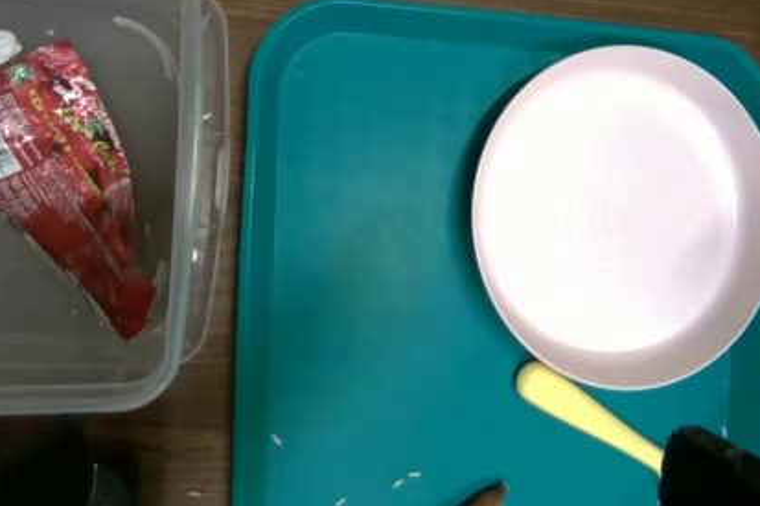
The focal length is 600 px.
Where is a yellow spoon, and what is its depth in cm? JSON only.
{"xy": [547, 389], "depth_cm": 32.5}
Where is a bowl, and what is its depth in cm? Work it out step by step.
Pixel: (628, 219)
Edge pixels: (626, 46), (626, 389)
Apparent span = 389 - 46 = 343 px
Physical span ≈ 18.7 cm
Depth = focal length * physical span / apparent span = 600 * 18.7 / 343 = 32.7 cm
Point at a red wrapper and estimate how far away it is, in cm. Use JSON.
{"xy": [23, 122], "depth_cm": 26.5}
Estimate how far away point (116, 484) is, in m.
0.29
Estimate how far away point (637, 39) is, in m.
0.34
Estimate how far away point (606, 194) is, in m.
0.34
